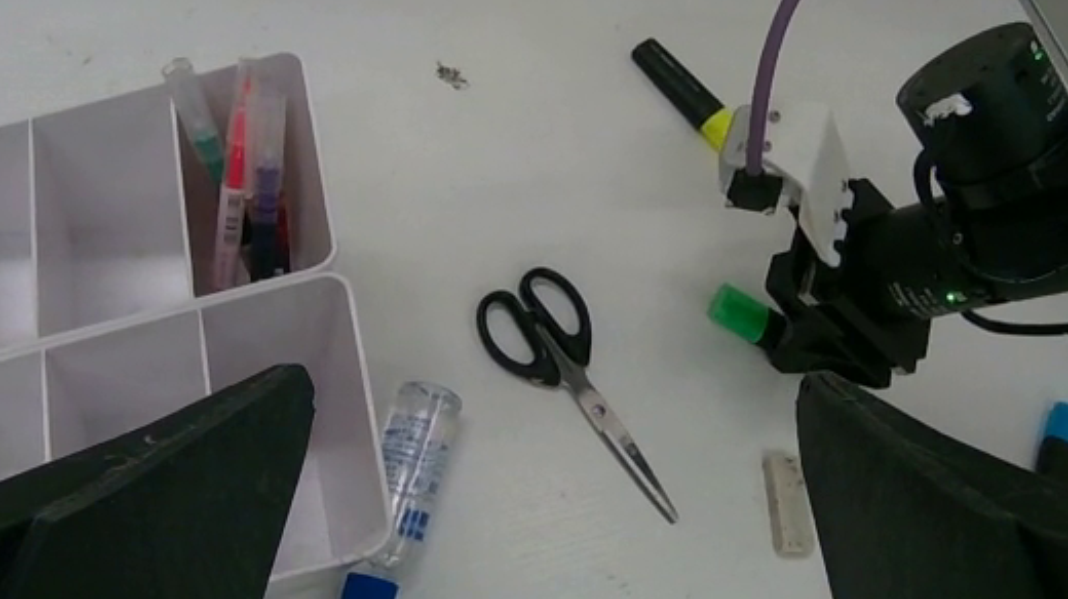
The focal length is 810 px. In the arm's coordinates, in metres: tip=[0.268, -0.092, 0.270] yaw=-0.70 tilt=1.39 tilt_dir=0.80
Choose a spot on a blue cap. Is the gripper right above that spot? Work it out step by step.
Blue cap: pixel (366, 597)
Going straight down, the gripper lands at: (365, 573)
Offset right in the image ≈ 0.001 m
Offset up in the image ≈ -0.009 m
Image right, in the arm's axes = (cos(yaw), sin(yaw)) = (cos(-0.70), sin(-0.70)) = (0.765, -0.644)
Image up, in the arm's axes = (-sin(yaw), cos(yaw)) = (0.644, 0.765)
Move = offset right × image right + offset up × image up = 0.001 × (0.765, -0.644) + (-0.009) × (0.644, 0.765) = (-0.005, -0.008) m
New position = tip + move = (0.268, -0.092) + (-0.005, -0.008) = (0.263, -0.100) m
Distance to move = √((-0.005)² + (-0.008)²) = 0.009 m
Lined up (within 0.02 m)? 0.009 < 0.02, so yes
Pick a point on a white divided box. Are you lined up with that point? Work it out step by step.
White divided box: pixel (350, 454)
Going straight down, the gripper lands at: (365, 573)
Offset right in the image ≈ -0.019 m
Offset up in the image ≈ 0.034 m
Image right, in the arm's axes = (cos(yaw), sin(yaw)) = (cos(-0.70), sin(-0.70)) = (0.765, -0.644)
Image up, in the arm's axes = (-sin(yaw), cos(yaw)) = (0.644, 0.765)
Move = offset right × image right + offset up × image up = -0.019 × (0.765, -0.644) + 0.034 × (0.644, 0.765) = (0.007, 0.038) m
New position = tip + move = (0.268, -0.092) + (0.007, 0.038) = (0.275, -0.054) m
Distance to move = √(0.007² + 0.038²) = 0.039 m
Lined up (within 0.02 m)? 0.039 ≥ 0.02, so no
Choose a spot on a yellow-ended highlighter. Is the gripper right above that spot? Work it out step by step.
Yellow-ended highlighter: pixel (680, 91)
Going straight down, the gripper lands at: (365, 573)
Offset right in the image ≈ 0.168 m
Offset up in the image ≈ 0.325 m
Image right, in the arm's axes = (cos(yaw), sin(yaw)) = (cos(-0.70), sin(-0.70)) = (0.765, -0.644)
Image up, in the arm's axes = (-sin(yaw), cos(yaw)) = (0.644, 0.765)
Move = offset right × image right + offset up × image up = 0.168 × (0.765, -0.644) + 0.325 × (0.644, 0.765) = (0.338, 0.140) m
New position = tip + move = (0.268, -0.092) + (0.338, 0.140) = (0.606, 0.048) m
Distance to move = √(0.338² + 0.140²) = 0.366 m
Lined up (within 0.02 m)? 0.366 ≥ 0.02, so no
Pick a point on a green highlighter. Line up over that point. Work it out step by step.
Green highlighter: pixel (746, 316)
Going straight down, the gripper lands at: (365, 573)
Offset right in the image ≈ 0.202 m
Offset up in the image ≈ 0.158 m
Image right, in the arm's axes = (cos(yaw), sin(yaw)) = (cos(-0.70), sin(-0.70)) = (0.765, -0.644)
Image up, in the arm's axes = (-sin(yaw), cos(yaw)) = (0.644, 0.765)
Move = offset right × image right + offset up × image up = 0.202 × (0.765, -0.644) + 0.158 × (0.644, 0.765) = (0.256, -0.009) m
New position = tip + move = (0.268, -0.092) + (0.256, -0.009) = (0.524, -0.101) m
Distance to move = √(0.256² + (-0.009)²) = 0.256 m
Lined up already (within 0.02 m)? 0.256 ≥ 0.02, so no
